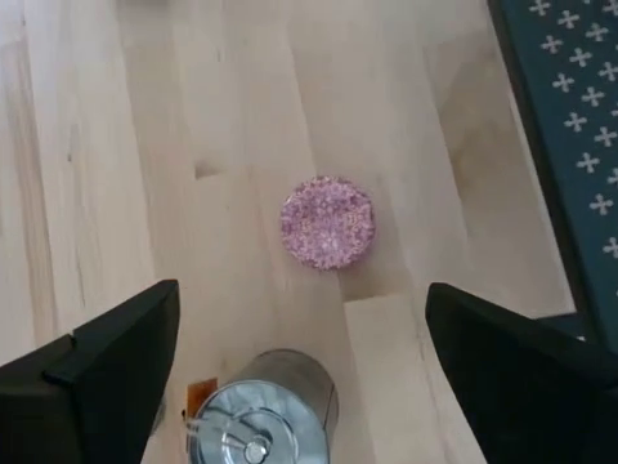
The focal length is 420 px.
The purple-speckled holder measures 5.9 centimetres across.
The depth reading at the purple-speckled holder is 26.8 centimetres.
